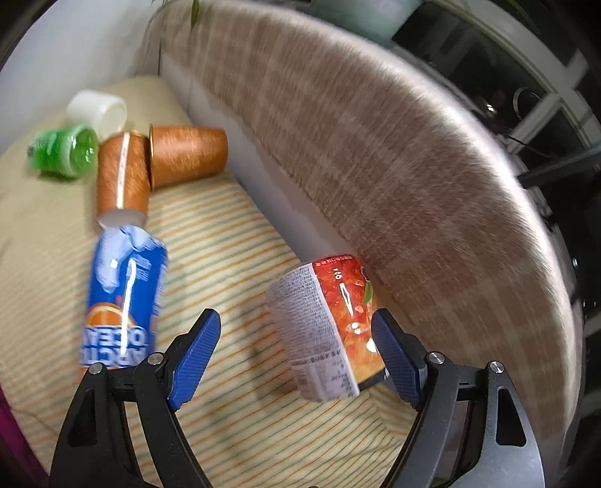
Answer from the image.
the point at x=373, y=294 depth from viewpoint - 16.5 centimeters.
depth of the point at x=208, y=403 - 15.3 centimeters.
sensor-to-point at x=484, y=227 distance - 10.2 centimeters.
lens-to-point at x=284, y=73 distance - 15.4 centimeters.
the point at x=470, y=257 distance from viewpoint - 11.6 centimeters.
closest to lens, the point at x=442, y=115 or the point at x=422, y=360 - The point at x=422, y=360.
